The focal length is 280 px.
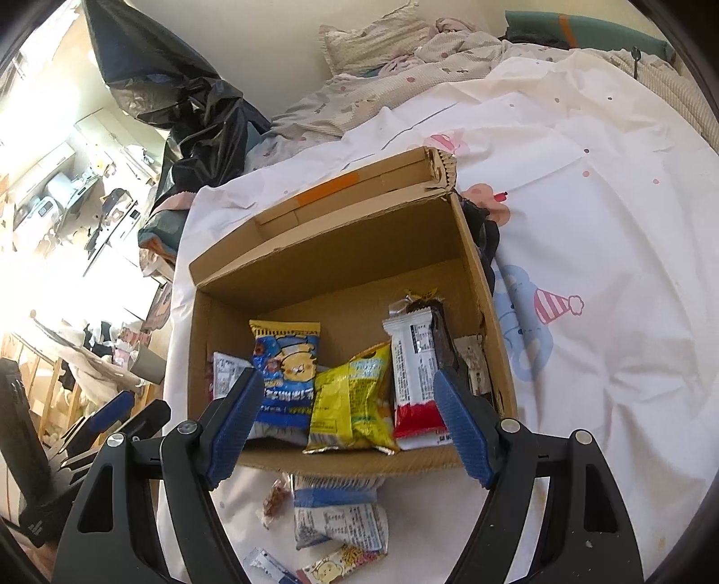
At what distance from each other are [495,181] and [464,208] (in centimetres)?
11.1

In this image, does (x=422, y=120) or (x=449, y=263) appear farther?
(x=422, y=120)

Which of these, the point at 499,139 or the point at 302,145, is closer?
the point at 499,139

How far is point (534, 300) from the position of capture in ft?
0.709

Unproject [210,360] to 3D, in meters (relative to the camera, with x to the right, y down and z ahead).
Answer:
(-0.151, 0.067, 0.273)

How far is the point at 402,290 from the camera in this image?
283 millimetres

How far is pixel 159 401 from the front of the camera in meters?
0.147

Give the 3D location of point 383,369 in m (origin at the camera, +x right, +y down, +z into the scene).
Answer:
(0.030, 0.060, 0.230)

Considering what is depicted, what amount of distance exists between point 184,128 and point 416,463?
1079mm

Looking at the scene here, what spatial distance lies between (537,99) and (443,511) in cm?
67.7

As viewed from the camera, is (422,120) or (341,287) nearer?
(341,287)

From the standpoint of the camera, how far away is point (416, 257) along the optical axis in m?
0.262

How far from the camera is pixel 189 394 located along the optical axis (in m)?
0.235

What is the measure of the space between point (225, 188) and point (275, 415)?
22.21 inches

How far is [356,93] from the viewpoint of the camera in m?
0.764

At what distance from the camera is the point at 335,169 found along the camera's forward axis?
0.580 m

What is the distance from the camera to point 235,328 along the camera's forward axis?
12.67 inches

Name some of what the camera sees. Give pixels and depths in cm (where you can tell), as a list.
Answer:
- blue snack bag [288,360]: 25.5 cm
- blue-and-white packet [337,517]: 16.6 cm
- white-and-red bar [414,382]: 20.8 cm
- open cardboard box [479,299]
- yellow bag [351,400]: 21.5 cm
- small brown candy [274,499]: 23.6 cm
